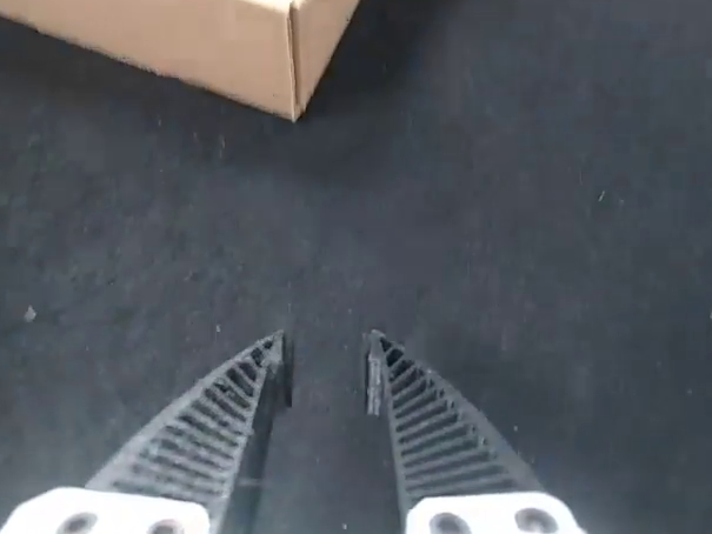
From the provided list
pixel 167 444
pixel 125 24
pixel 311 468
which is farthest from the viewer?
pixel 125 24

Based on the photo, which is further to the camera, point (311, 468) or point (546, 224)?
point (546, 224)

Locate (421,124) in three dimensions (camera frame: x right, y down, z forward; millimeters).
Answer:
(24, -52, 193)

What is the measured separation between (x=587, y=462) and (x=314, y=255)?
0.104 m

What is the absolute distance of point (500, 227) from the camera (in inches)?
7.14

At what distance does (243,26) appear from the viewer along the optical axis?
0.526 ft

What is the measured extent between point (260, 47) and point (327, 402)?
4.43 inches

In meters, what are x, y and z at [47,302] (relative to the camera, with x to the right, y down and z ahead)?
(-0.101, 0.012, 0.174)

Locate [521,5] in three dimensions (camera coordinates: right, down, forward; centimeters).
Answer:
(6.4, -10.1, 20.6)

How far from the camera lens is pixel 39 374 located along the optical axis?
167 mm

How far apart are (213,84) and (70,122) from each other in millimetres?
54

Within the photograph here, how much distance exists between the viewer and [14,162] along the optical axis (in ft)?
0.617

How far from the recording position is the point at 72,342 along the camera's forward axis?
170mm

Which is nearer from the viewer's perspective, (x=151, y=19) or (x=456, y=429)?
(x=456, y=429)

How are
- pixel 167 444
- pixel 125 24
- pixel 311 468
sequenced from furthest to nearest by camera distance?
pixel 125 24, pixel 311 468, pixel 167 444

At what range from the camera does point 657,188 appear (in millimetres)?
185

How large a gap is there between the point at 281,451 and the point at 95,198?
0.352 feet

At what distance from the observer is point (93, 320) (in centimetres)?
17.2

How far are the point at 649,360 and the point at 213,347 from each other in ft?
0.447

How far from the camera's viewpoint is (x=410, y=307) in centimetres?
17.4

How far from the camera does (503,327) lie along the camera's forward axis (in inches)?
6.77

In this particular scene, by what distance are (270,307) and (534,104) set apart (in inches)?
4.69
